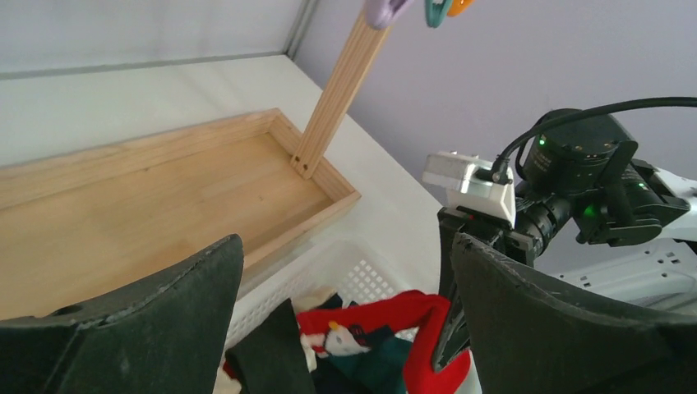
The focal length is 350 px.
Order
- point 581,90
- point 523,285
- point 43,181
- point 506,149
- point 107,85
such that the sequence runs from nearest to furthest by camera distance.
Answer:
1. point 523,285
2. point 506,149
3. point 43,181
4. point 107,85
5. point 581,90

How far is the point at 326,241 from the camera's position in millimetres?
451

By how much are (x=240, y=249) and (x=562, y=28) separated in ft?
2.430

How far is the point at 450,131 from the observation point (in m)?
0.824

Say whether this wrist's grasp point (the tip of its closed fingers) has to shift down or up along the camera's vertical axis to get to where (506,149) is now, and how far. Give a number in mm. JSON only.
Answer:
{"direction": "up", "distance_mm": 53}

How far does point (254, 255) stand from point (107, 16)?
46.9 centimetres

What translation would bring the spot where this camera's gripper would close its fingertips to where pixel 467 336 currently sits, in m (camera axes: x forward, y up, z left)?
(0.147, -0.098, -0.100)

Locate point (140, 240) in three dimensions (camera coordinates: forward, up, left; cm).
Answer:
(44.2, -5.2, 26.5)

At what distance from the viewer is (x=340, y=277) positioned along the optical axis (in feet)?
1.631

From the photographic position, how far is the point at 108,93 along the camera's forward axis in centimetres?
57.6

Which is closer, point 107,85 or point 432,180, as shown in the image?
point 432,180

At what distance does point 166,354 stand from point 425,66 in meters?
0.820

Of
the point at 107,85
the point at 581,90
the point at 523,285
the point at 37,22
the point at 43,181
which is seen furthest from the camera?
the point at 581,90

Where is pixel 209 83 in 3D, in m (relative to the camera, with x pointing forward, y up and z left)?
(0.717, 0.236, 0.288)

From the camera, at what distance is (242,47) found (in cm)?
84.0

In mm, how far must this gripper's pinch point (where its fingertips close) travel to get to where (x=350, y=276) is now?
355

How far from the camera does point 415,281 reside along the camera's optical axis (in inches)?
25.01

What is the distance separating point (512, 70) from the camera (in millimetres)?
711

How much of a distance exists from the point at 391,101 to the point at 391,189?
9.48 inches

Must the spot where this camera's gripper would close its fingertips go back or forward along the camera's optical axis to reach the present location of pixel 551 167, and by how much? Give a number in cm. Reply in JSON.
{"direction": "forward", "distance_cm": 13.3}

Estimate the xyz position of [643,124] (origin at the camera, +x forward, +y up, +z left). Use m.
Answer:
(0.634, 0.135, -0.533)

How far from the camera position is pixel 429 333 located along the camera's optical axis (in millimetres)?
293

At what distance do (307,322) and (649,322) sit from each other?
345mm

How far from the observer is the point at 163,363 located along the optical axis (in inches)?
3.34

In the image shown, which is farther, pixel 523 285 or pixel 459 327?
pixel 459 327

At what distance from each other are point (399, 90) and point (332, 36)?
22.8 centimetres

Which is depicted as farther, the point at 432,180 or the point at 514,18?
the point at 514,18
